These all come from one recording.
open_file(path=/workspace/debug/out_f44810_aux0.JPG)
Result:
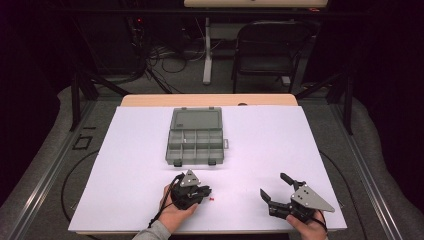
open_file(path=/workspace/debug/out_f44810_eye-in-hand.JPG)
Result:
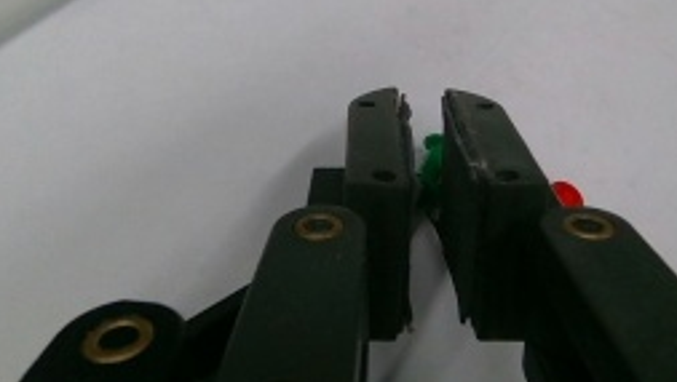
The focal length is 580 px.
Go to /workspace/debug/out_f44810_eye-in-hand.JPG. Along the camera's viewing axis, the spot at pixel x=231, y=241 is 106 millimetres out.
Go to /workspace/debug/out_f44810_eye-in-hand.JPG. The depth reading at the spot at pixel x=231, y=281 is 104 millimetres.
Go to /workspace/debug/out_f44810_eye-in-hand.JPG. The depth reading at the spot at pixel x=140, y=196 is 108 millimetres.
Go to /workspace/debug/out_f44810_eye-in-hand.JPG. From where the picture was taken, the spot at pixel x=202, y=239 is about 106 millimetres away.
